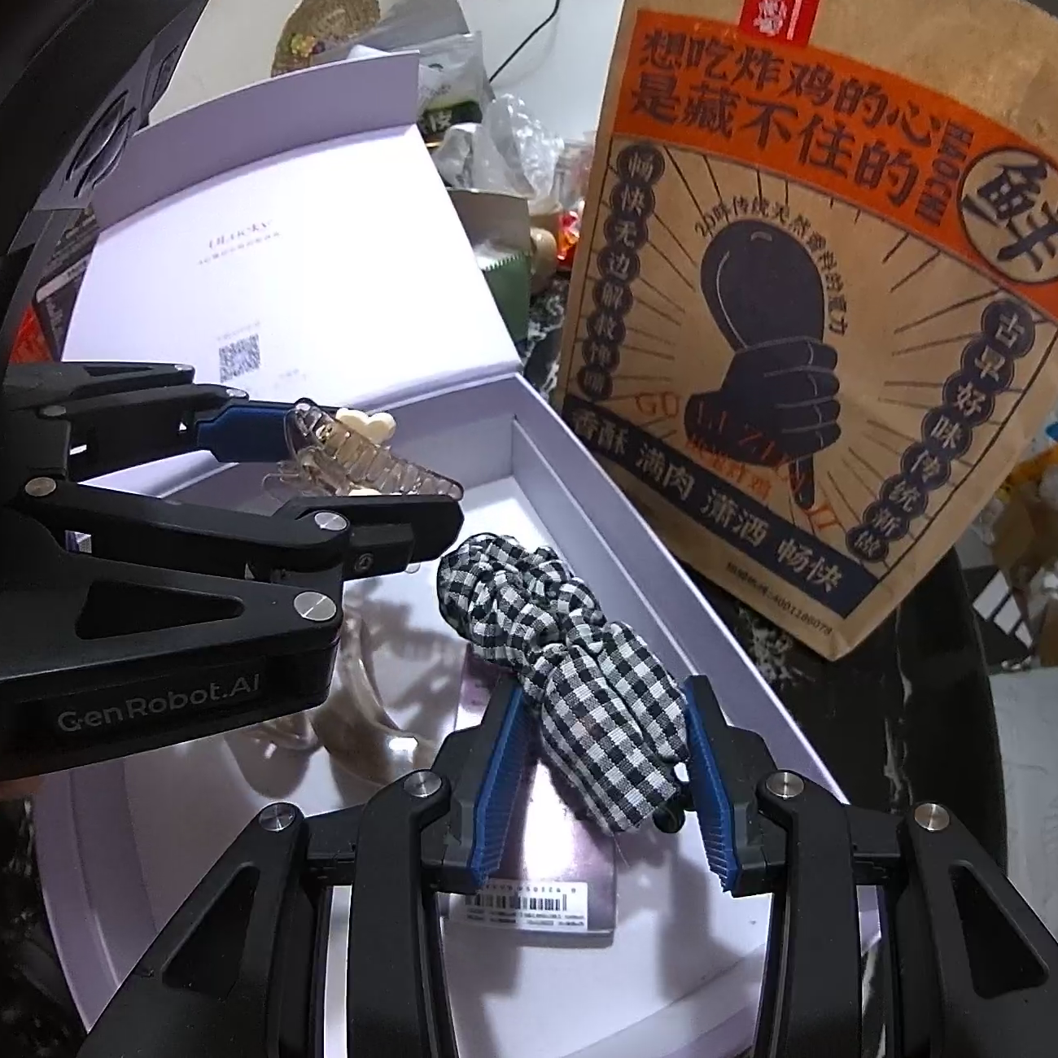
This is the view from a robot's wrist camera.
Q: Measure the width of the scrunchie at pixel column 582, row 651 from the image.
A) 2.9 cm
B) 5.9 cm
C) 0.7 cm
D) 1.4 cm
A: A) 2.9 cm
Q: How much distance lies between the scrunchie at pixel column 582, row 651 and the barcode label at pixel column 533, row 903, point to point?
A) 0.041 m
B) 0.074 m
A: B) 0.074 m
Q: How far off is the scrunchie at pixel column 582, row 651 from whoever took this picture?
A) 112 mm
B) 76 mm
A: A) 112 mm
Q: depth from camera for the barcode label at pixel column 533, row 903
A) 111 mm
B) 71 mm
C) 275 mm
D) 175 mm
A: A) 111 mm
